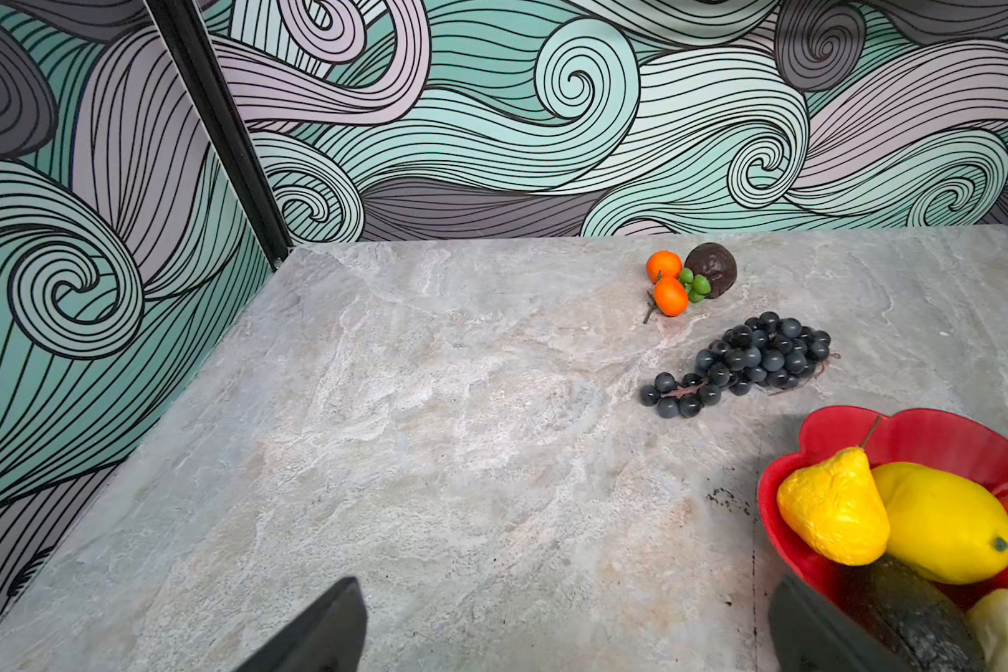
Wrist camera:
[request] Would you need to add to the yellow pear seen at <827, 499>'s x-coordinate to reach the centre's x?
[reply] no
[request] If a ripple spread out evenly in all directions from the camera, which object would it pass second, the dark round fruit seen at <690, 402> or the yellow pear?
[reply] the dark round fruit
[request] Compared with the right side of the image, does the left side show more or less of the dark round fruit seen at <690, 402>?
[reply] less
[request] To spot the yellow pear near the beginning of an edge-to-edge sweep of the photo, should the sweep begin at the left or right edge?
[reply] right
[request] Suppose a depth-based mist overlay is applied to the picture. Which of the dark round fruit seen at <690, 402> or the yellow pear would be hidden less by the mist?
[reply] the yellow pear
